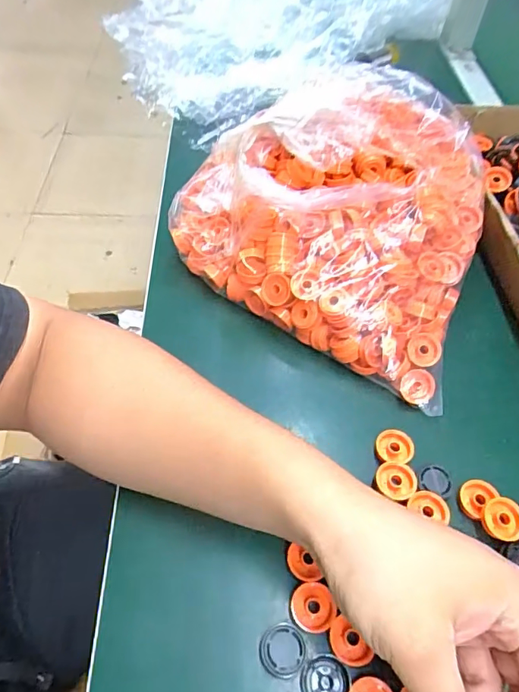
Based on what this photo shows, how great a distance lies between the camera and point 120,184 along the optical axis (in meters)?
1.73

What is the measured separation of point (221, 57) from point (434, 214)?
0.41 m

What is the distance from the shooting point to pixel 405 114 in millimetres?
441

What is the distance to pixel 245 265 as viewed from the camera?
398 millimetres

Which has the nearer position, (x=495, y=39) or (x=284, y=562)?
(x=284, y=562)

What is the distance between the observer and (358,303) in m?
0.36

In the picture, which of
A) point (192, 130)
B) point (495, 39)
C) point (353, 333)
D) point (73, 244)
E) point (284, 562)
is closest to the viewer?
point (284, 562)

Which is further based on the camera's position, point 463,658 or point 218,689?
point 218,689

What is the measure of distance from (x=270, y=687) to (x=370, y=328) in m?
0.23

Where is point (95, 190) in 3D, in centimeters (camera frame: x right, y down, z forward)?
(-59.0, -56.0, 172.8)

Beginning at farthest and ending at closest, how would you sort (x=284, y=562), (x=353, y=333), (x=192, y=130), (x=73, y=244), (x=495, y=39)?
(x=73, y=244), (x=495, y=39), (x=192, y=130), (x=353, y=333), (x=284, y=562)

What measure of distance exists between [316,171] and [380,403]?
0.654ft

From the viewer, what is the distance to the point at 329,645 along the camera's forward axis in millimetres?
268

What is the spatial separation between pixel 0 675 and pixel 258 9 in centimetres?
79.5

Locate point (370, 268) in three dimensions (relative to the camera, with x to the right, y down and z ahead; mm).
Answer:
(84, -59, 361)

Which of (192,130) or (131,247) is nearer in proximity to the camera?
(192,130)

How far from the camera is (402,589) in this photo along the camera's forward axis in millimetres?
204

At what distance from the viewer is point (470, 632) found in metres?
0.20

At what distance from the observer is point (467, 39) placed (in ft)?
2.27

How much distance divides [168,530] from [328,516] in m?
0.12

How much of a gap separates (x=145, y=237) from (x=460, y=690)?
1.47 m

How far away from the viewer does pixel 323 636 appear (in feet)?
0.89

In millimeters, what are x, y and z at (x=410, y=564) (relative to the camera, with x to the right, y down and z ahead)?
(66, 96, 209)
